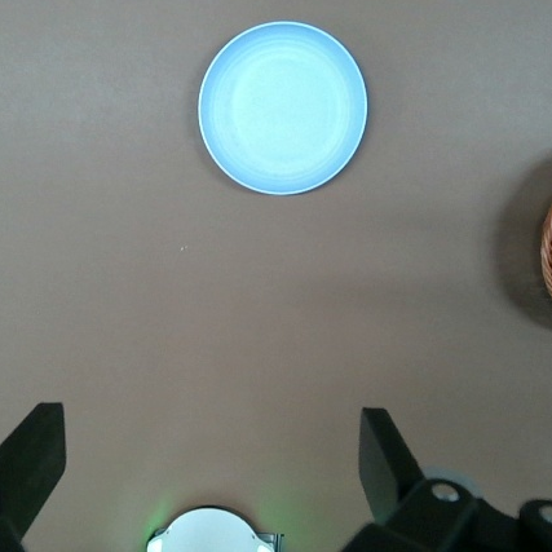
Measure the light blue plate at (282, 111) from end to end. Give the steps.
Physical size ≈ 19.8 cm
Edges: (283, 22), (283, 194)
Size in pixels = 194 − 22 = 172 px
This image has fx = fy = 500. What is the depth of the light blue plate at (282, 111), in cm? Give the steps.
Depth = focal length × physical size ÷ size in pixels = 500 × 19.8 ÷ 172 = 57.6 cm
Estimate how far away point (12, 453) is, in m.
0.119
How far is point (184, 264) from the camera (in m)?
0.658
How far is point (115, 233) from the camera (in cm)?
65.3
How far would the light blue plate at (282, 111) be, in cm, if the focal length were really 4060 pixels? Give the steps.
Depth = focal length × physical size ÷ size in pixels = 4060 × 19.8 ÷ 172 = 467.4 cm
